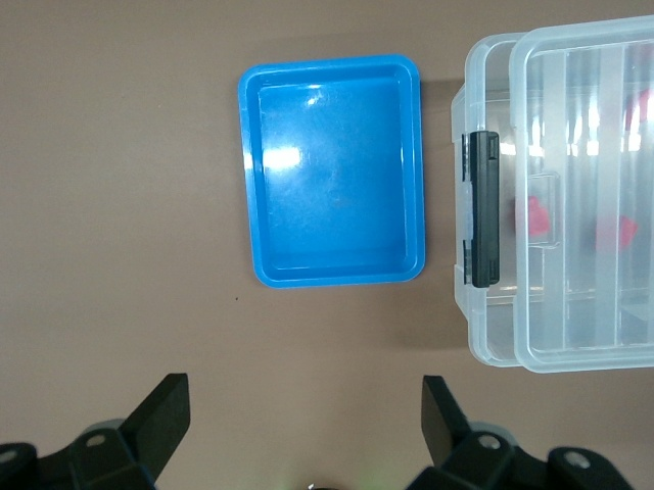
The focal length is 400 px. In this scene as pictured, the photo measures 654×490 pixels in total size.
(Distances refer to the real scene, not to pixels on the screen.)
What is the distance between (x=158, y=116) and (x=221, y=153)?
11.1cm

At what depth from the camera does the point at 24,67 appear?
1.985ft

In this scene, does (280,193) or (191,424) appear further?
(191,424)

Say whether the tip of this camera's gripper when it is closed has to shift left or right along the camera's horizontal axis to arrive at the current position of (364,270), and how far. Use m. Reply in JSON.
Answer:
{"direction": "right", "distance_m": 0.064}

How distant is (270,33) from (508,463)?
0.63 m

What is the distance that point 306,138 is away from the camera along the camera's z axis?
0.61 meters

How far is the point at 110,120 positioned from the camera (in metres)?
0.61

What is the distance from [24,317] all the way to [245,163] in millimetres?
469

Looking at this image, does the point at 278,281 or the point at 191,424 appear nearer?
the point at 278,281

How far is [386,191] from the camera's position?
0.62m

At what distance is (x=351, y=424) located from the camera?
68.3 centimetres

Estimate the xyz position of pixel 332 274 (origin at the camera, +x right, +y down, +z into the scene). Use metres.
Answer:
(0.004, 0.039, 0.627)

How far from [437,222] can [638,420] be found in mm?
488

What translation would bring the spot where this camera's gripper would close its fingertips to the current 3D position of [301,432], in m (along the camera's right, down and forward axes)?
(-0.039, 0.257, 0.523)

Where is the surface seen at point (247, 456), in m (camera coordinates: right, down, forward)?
(-0.146, 0.368, 0.697)

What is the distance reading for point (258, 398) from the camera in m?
0.68

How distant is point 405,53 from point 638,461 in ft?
2.58

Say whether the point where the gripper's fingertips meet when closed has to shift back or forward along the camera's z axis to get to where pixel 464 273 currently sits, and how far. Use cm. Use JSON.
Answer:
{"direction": "forward", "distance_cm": 31.6}

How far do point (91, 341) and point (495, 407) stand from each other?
0.70 meters

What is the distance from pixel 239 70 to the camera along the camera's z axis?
0.60 metres

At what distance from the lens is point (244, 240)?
639mm

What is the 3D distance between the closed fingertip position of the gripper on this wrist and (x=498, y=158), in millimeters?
388

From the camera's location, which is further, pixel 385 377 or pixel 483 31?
pixel 385 377

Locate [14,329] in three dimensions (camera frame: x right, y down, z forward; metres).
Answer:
(-0.539, 0.136, 0.670)

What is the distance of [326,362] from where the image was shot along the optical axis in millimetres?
667
